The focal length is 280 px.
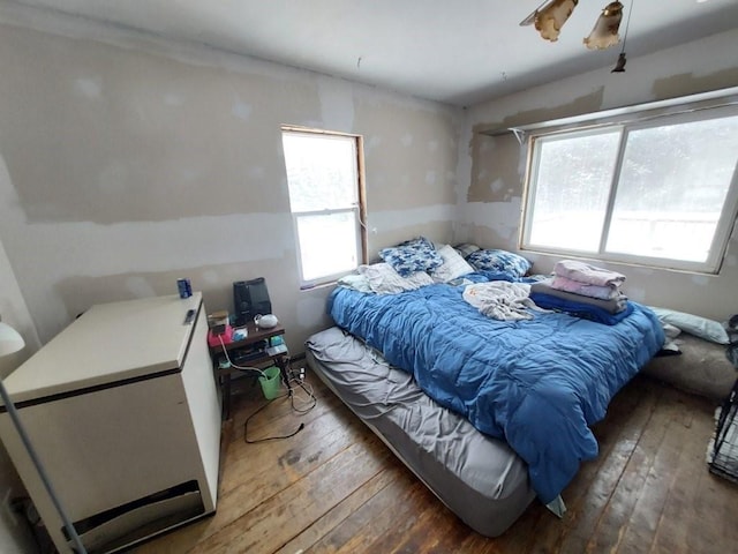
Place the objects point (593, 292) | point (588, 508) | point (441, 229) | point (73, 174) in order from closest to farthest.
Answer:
1. point (588, 508)
2. point (73, 174)
3. point (593, 292)
4. point (441, 229)

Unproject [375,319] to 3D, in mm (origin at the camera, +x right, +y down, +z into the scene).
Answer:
(46, 307, 2062)

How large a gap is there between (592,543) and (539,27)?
2.09 m

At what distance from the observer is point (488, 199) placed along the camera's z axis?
3.32 m

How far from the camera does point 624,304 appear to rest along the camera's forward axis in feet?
6.11

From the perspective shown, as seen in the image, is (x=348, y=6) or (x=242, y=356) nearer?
(x=348, y=6)

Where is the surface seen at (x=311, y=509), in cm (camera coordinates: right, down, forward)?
(-26, 107, 131)

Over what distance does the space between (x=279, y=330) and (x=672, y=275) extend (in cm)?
312

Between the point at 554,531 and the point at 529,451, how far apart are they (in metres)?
0.41

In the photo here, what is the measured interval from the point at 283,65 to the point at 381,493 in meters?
2.82

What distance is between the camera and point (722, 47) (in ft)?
6.15

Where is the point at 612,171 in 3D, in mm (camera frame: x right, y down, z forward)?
(2143, -927, 2484)

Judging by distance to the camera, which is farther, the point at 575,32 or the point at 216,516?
the point at 575,32

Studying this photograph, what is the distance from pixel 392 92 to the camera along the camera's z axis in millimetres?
2748

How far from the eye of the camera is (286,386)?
7.15 feet

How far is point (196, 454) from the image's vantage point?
117 centimetres

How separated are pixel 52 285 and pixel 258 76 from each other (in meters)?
1.84

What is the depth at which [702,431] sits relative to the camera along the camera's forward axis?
5.41 ft

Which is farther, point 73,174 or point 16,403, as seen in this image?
point 73,174

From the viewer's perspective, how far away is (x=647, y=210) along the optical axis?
239 centimetres

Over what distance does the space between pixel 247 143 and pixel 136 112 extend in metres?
0.62

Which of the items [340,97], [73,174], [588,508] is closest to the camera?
[588,508]

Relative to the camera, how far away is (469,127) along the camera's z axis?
3.36 metres
